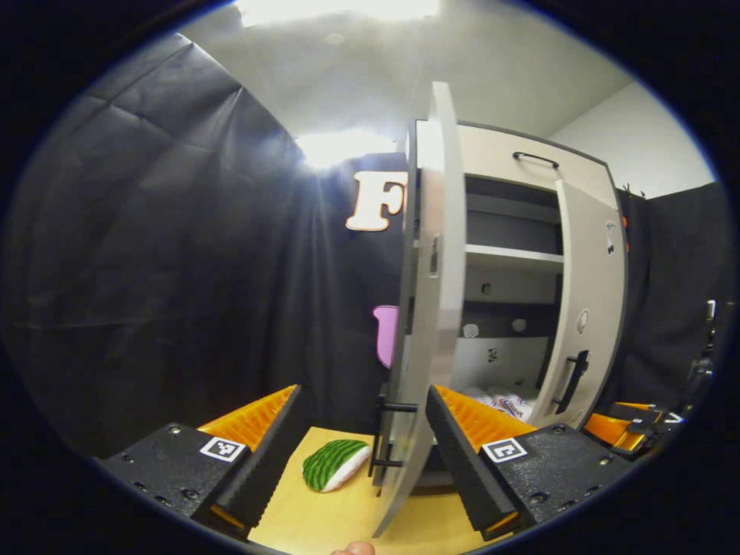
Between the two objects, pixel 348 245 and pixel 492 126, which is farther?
pixel 348 245

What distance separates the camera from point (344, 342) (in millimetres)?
934

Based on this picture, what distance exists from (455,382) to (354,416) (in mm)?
519

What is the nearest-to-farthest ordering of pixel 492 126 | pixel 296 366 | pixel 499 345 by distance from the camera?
pixel 492 126, pixel 499 345, pixel 296 366

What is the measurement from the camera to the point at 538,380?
24.30 inches

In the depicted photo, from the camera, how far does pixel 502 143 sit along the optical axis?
401 millimetres

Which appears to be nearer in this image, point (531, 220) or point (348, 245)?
point (531, 220)

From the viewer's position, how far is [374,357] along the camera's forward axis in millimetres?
928

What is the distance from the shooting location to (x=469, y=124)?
41.0cm

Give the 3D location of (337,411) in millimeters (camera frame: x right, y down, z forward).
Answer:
(-140, 653, 911)

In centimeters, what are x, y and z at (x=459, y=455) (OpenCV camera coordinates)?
(3.6, 8.2, 7.0)

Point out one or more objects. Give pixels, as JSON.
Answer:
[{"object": "green-striped watermelon slice", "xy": [334, 465]}]

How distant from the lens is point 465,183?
0.45m

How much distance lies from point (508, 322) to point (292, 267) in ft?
2.52

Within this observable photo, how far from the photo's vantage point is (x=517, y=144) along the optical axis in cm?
39.7

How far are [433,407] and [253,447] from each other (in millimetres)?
100

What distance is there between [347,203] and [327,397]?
3.074 feet

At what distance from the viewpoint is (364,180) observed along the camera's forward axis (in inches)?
39.89
